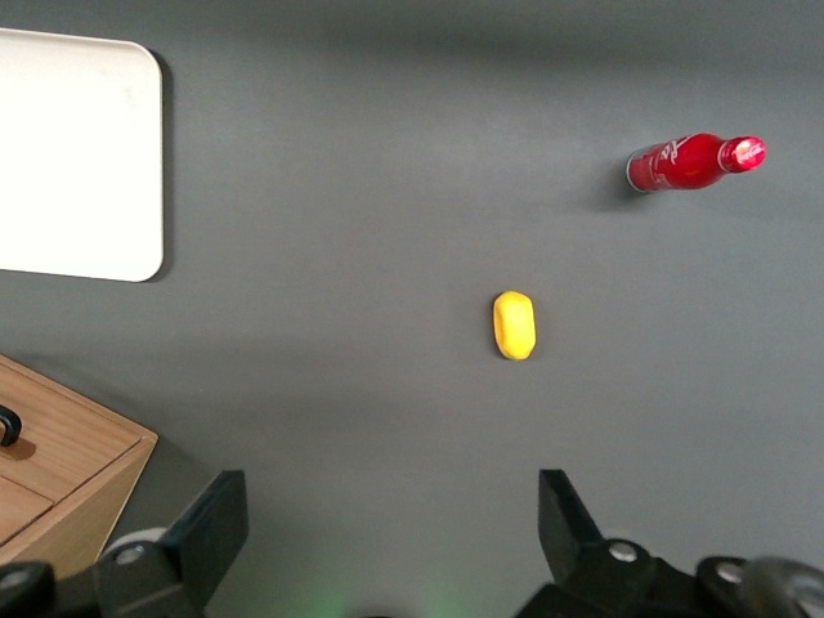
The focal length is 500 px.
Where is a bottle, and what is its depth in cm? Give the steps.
Pixel: (688, 165)
Endpoints: (689, 135), (703, 187)
Apparent span = √((703 − 689)² + (187 − 135)²) = 54 px
Actual span ≈ 5.1 cm
Depth = focal length × actual span / apparent span = 500 × 5.1 / 54 = 47.2 cm
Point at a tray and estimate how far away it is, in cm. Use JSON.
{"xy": [77, 155], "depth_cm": 56.6}
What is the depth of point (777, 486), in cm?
65.0
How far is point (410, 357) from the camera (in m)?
0.61
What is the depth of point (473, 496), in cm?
65.0
